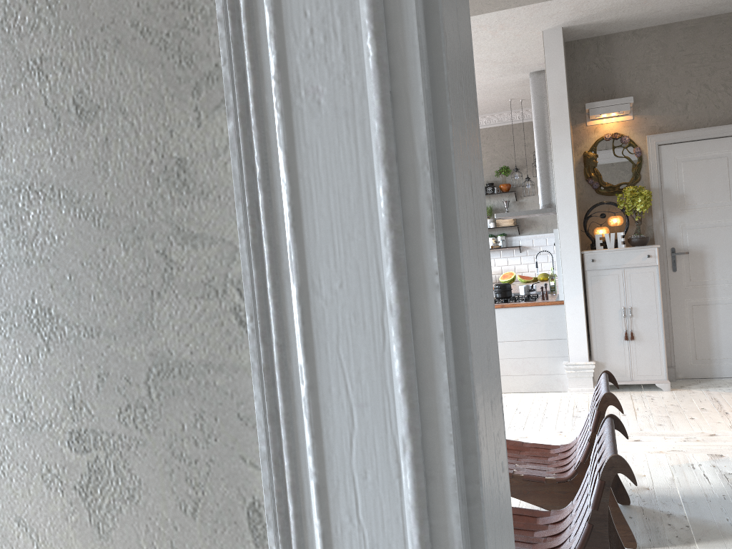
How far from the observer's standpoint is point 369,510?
591mm

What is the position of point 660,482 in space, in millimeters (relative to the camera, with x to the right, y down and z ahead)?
(1510, 1176, 3575)

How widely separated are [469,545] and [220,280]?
0.35m

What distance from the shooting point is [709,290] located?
582 cm

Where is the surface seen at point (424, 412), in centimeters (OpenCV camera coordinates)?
(3, 12, 57)

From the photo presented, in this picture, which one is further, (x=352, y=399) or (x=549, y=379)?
(x=549, y=379)

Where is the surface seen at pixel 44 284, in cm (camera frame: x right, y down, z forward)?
(-40, 1, 72)

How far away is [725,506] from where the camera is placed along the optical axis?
3.20m

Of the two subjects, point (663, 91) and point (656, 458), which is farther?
point (663, 91)

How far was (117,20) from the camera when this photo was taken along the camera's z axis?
668 millimetres

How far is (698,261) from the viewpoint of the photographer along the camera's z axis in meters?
5.83

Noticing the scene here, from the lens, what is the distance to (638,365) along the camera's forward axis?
566cm

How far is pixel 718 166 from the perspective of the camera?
226 inches

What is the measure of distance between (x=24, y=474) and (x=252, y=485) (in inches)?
11.9

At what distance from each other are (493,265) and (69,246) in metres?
8.83

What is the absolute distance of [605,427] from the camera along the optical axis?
242 cm

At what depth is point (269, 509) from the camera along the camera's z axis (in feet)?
2.02

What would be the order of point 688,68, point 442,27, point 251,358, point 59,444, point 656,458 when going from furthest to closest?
point 688,68 → point 656,458 → point 59,444 → point 251,358 → point 442,27

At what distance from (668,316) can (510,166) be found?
13.0 ft

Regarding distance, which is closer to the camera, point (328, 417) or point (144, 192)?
point (328, 417)

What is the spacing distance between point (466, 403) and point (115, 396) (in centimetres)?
39

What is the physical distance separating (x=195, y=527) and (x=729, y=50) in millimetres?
6368

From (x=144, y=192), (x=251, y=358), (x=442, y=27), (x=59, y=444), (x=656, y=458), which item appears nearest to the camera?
(x=442, y=27)
